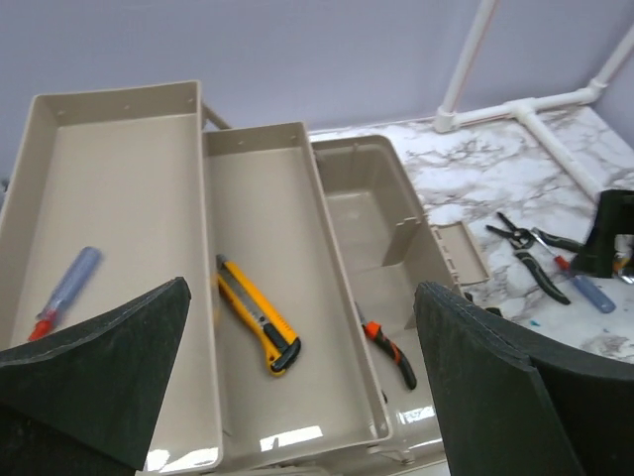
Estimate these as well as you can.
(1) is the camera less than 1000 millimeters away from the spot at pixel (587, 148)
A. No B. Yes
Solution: B
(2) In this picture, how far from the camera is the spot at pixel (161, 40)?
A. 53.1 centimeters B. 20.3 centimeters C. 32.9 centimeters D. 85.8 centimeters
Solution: A
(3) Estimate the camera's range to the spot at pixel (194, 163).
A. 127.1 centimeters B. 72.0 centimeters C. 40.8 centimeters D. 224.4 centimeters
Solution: C
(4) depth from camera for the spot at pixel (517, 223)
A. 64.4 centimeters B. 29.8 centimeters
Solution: A
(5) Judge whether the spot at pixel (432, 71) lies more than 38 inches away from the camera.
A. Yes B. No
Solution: B
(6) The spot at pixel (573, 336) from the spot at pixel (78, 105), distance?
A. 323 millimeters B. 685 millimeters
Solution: B
